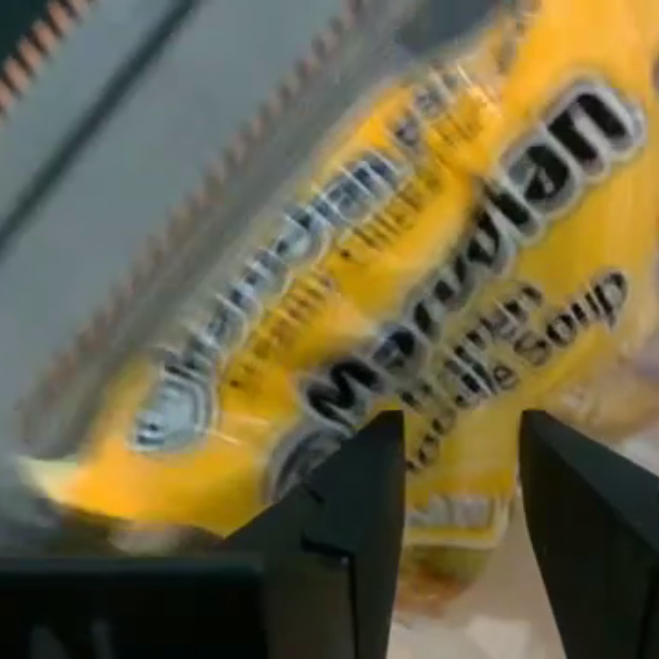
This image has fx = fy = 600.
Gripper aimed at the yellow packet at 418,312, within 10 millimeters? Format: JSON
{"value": false}
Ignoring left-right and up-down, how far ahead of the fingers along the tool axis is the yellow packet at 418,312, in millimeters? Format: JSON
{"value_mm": 7}
